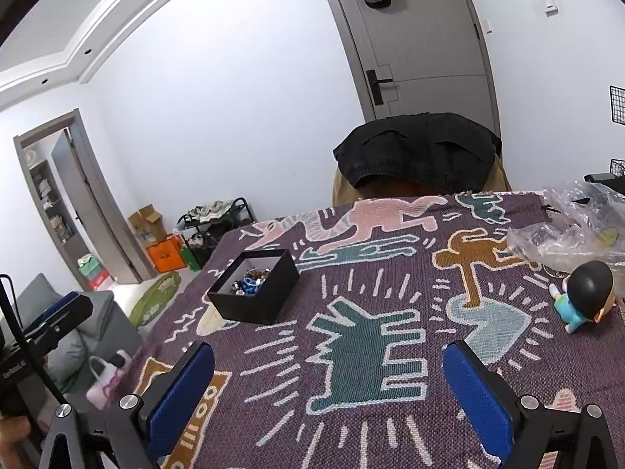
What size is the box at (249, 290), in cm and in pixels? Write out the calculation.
True size ≈ 13.7 cm
Edge pixels: (234, 320), (272, 249)
Size in the image = √((272 - 234)² + (320 - 249)²) = 81 px
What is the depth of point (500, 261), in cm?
36.3
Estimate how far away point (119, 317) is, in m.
1.294
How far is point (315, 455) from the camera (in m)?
0.221
